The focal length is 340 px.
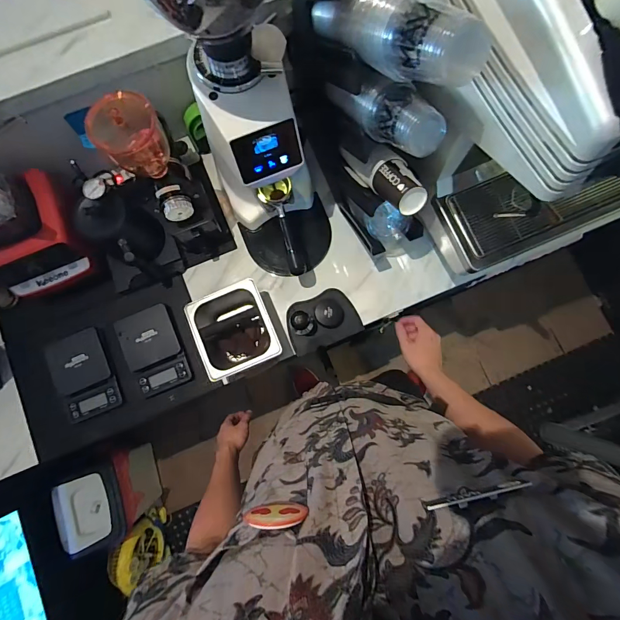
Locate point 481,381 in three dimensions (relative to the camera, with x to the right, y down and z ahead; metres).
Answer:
(0.745, 0.310, 1.501)

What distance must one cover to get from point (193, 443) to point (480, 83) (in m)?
1.581

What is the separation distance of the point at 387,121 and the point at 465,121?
11.9 cm

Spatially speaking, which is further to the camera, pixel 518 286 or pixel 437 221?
pixel 518 286

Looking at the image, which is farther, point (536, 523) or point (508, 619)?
point (536, 523)

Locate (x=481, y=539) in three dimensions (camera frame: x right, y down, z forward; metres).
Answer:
(0.118, 0.157, 0.237)

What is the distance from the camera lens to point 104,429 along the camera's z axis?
817mm

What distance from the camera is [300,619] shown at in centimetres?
22.5

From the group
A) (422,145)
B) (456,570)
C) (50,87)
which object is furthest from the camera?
(50,87)

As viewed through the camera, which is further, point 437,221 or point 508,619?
point 437,221

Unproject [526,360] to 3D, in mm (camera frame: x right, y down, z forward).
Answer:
(943, 221, 1501)

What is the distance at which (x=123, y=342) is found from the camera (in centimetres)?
79.6

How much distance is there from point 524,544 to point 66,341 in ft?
2.884

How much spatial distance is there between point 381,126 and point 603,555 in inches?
20.41

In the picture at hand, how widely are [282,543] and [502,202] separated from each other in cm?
70.5

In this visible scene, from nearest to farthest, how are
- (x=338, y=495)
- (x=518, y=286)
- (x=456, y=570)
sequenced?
(x=456, y=570) < (x=338, y=495) < (x=518, y=286)

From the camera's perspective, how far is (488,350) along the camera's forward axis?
4.974 feet

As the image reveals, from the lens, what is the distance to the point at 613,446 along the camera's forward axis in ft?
3.976

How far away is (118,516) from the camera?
44.89 inches

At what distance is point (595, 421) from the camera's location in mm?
1444

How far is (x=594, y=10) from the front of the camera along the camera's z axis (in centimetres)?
34.1

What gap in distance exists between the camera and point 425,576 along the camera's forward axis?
229 mm

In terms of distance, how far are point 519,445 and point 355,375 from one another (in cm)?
107.1
